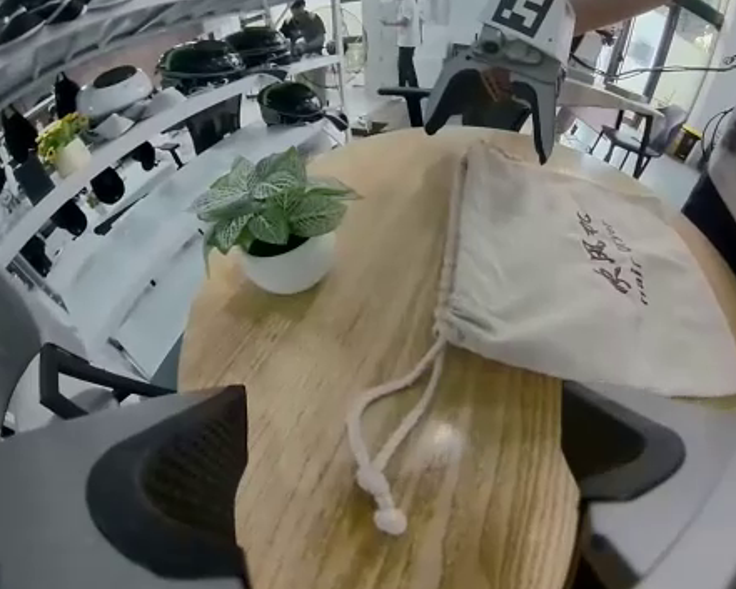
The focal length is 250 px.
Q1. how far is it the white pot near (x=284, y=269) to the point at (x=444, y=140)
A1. Approximately 0.303 metres.

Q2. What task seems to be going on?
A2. Handling a bag with grippers

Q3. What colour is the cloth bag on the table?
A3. The cloth bag is cream.

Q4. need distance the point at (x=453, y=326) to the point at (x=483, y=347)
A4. Approximately 0.019 metres.

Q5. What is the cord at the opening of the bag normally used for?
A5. It is pulled to close the bag.

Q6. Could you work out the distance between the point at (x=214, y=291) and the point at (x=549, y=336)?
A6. Approximately 0.226 metres.

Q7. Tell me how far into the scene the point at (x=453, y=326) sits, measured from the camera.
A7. Approximately 0.127 metres.

